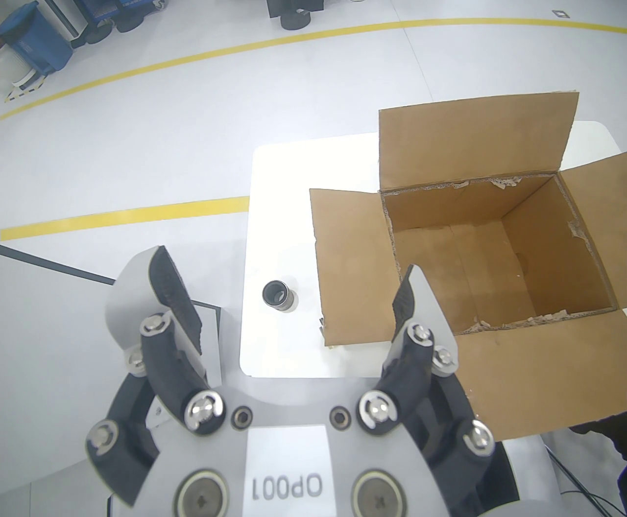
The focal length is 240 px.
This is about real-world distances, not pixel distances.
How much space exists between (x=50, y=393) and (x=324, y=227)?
0.525 meters

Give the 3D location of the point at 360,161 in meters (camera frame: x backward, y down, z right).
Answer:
(-0.600, -0.241, 0.163)

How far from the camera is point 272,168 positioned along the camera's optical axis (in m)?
0.628

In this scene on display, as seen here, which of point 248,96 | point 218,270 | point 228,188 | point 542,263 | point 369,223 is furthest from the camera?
point 248,96

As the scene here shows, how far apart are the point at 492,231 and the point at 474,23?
230.6cm

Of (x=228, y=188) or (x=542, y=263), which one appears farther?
(x=228, y=188)

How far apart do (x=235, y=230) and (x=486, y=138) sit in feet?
3.676

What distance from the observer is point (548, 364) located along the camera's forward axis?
0.255 metres

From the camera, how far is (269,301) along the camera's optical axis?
439 mm

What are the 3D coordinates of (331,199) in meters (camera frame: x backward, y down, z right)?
(-0.356, -0.084, 0.052)

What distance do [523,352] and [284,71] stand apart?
205.7cm

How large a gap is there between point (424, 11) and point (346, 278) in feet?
8.733

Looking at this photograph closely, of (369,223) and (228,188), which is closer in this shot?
(369,223)

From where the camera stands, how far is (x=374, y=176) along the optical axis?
0.580m

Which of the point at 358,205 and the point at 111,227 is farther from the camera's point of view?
the point at 111,227

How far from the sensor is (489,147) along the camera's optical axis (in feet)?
1.118

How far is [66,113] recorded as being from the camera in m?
1.838

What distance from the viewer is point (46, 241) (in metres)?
1.382

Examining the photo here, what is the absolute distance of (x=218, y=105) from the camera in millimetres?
1627

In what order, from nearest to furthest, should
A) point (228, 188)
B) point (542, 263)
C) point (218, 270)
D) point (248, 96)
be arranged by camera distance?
1. point (542, 263)
2. point (218, 270)
3. point (228, 188)
4. point (248, 96)

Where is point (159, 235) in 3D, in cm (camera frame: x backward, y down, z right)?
(-131.0, -10.9, -77.9)

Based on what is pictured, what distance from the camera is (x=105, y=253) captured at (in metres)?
1.309

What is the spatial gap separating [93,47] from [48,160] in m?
1.657
